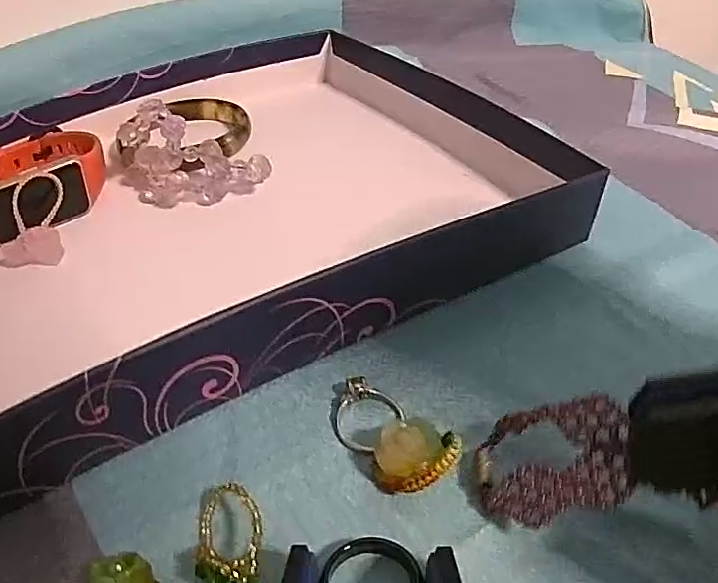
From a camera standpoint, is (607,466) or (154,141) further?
(154,141)

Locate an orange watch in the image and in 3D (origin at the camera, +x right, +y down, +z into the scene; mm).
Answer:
(28, 186), at (-120, -44, 201)

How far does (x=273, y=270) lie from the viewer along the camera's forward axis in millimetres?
197

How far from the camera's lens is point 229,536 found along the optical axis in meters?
0.13

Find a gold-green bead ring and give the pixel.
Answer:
(226,538)

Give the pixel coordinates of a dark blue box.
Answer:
(165,409)

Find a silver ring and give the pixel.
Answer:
(359, 414)

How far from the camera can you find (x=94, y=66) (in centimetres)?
31.6

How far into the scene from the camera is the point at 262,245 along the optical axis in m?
0.21

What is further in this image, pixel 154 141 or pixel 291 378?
pixel 154 141

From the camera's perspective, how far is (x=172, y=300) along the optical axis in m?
0.19

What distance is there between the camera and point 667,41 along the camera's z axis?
0.65 metres

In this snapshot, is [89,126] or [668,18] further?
[668,18]

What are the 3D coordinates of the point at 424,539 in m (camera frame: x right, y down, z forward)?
(0.015, 0.055, 0.128)

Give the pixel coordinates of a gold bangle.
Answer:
(215, 112)

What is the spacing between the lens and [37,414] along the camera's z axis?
117mm

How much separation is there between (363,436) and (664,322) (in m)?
0.11

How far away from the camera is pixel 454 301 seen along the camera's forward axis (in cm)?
19.1

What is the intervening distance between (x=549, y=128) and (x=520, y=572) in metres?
0.24

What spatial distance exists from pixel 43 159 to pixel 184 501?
0.19 m

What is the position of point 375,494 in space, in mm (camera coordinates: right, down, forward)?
(4, 47, 137)

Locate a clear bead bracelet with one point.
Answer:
[195,166]

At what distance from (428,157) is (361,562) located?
0.612ft
